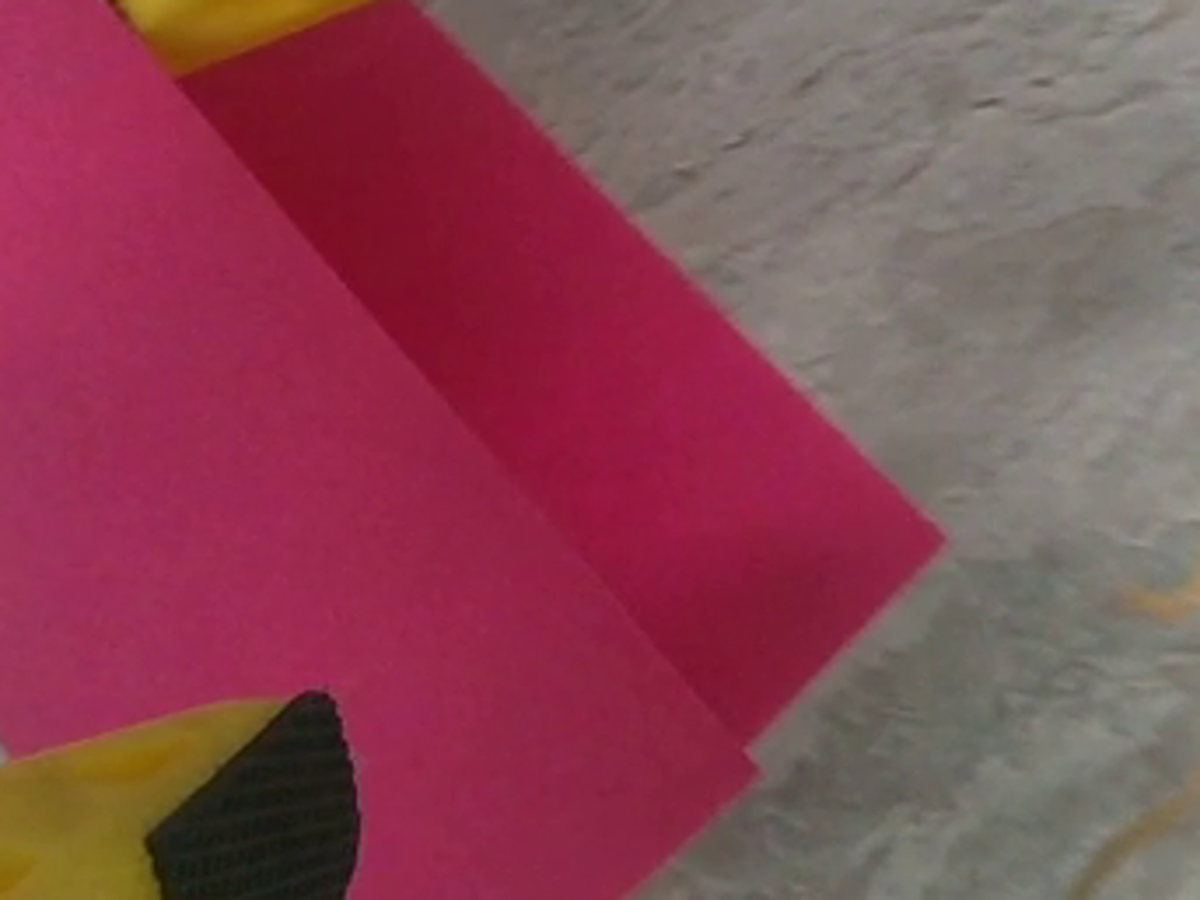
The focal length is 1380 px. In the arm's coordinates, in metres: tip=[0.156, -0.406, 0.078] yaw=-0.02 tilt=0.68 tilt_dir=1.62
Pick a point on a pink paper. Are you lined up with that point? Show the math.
Pink paper: at (138, 464)
Spot straight below the gripper: (863, 703)
Gap right in the picture ~ -0.063 m
Gap up in the picture ~ 0.024 m
Picture right, in the arm's axes = (cos(yaw), sin(yaw)) = (cos(-0.02), sin(-0.02)) = (1.000, -0.020)
Picture up, in the arm's axes = (-sin(yaw), cos(yaw)) = (0.020, 1.000)
Move = gap right * picture right + gap up * picture up = -0.063 * (1.000, -0.020) + 0.024 * (0.020, 1.000) = (-0.063, 0.025) m
Goal = tip + move = (0.156, -0.406) + (-0.063, 0.025) = (0.093, -0.381) m
Length of the move = sqrt((-0.063)**2 + 0.025**2) = 0.068 m
Lined up (within 0.02 m)? 0.068 >= 0.02, so no
